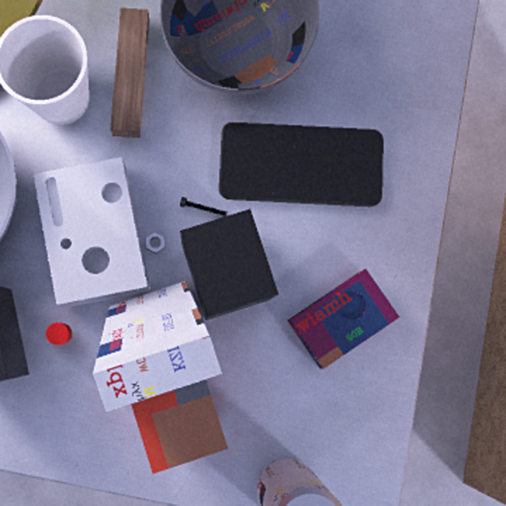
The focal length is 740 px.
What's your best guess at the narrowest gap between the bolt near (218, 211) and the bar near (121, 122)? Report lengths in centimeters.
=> 7 cm
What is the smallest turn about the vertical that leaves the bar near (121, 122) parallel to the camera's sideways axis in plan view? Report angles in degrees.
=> 87 degrees
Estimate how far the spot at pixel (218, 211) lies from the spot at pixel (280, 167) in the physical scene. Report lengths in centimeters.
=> 7 cm
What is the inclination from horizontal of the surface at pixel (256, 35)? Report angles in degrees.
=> 0 degrees
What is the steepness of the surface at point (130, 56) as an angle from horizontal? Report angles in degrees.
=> 0 degrees
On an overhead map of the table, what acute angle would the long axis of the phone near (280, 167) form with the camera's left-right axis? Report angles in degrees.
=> 2 degrees
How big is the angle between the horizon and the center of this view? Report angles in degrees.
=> 82 degrees
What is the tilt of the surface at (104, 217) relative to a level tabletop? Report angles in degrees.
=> 0 degrees
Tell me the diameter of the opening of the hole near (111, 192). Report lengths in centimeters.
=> 2 cm
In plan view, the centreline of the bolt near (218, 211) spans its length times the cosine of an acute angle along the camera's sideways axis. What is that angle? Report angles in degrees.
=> 15 degrees
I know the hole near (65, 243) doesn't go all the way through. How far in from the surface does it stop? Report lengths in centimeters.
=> 1 cm
